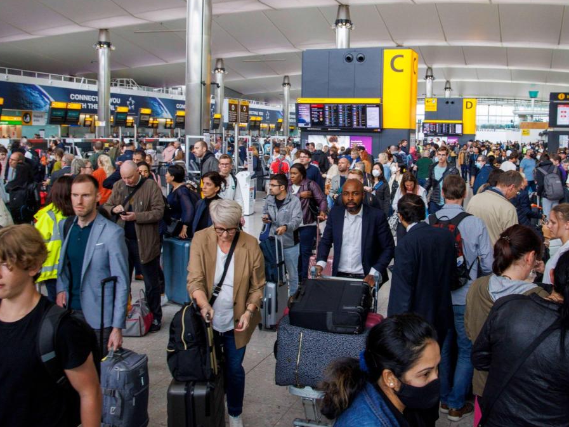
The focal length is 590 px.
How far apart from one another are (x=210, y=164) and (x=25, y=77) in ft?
83.3

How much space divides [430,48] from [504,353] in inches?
1448

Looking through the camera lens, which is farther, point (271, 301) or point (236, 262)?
point (271, 301)

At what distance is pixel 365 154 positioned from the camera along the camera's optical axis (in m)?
11.2

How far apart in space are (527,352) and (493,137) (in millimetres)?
57390

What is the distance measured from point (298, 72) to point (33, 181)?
134ft

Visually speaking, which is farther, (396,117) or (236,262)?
(396,117)

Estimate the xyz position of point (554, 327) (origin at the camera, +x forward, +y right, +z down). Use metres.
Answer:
(2.12, 0.98, 0.42)

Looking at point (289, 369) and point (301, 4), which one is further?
point (301, 4)

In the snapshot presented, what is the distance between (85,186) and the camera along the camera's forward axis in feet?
11.8

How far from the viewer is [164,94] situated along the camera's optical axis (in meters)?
43.2

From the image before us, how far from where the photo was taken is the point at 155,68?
1778 inches

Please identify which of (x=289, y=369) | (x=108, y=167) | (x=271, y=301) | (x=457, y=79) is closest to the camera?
(x=289, y=369)

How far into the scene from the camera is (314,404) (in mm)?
3547

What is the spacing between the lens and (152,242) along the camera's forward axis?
5.60m

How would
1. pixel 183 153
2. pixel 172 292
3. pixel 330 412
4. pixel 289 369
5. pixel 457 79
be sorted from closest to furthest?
pixel 330 412
pixel 289 369
pixel 172 292
pixel 183 153
pixel 457 79

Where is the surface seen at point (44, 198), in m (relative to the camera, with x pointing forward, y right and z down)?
(10.45, -4.09, -0.25)

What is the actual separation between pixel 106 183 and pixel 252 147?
495 inches

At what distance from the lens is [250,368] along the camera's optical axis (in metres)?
4.72

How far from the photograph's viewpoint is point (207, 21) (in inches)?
498

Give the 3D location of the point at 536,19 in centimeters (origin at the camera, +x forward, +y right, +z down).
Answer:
(2672, 1168, -896)

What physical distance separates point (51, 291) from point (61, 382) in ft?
5.65

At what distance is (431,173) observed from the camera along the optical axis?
391 inches
